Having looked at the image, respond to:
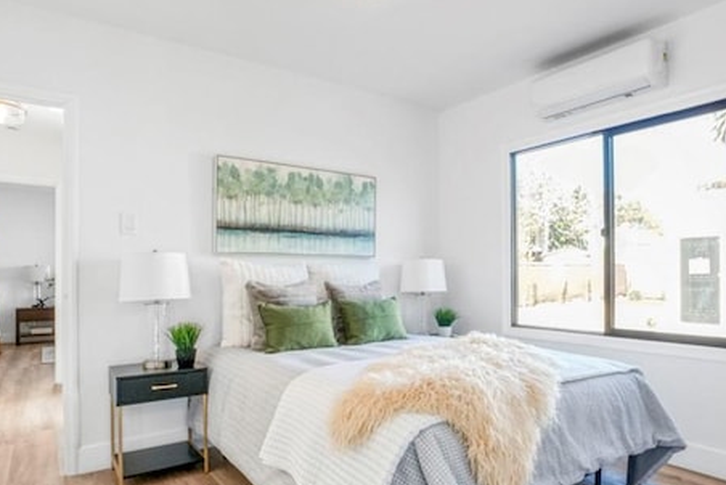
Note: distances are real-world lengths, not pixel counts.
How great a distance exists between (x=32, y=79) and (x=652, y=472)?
12.8 ft

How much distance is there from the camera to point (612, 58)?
9.54ft

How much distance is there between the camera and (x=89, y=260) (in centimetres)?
287

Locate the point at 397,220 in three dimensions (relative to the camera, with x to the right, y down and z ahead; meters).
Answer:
(0.31, -0.18, 4.17)

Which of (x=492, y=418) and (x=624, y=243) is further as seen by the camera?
(x=624, y=243)

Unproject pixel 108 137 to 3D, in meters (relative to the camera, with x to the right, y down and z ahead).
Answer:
(-1.49, -0.61, 2.98)

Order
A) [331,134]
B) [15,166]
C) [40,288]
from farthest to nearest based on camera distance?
1. [40,288]
2. [15,166]
3. [331,134]

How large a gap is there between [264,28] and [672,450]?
3228 millimetres

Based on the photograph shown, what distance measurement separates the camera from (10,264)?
24.6 feet

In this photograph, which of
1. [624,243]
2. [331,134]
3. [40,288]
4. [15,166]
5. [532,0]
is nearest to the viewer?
[532,0]

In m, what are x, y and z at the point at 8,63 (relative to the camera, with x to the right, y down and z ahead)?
(-1.89, -0.95, 2.77)

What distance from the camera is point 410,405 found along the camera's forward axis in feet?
4.98

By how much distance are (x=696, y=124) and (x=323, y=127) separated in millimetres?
2504

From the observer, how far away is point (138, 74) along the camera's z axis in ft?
10.2

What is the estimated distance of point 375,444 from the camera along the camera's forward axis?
4.79 ft

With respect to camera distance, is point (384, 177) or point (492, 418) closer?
point (492, 418)

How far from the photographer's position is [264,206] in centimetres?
344

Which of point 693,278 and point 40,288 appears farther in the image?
point 40,288

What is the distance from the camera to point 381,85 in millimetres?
3938

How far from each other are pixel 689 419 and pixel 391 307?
191 cm

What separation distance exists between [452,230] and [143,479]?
2970 mm

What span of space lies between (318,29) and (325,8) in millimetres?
243

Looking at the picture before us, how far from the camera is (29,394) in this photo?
4.48m
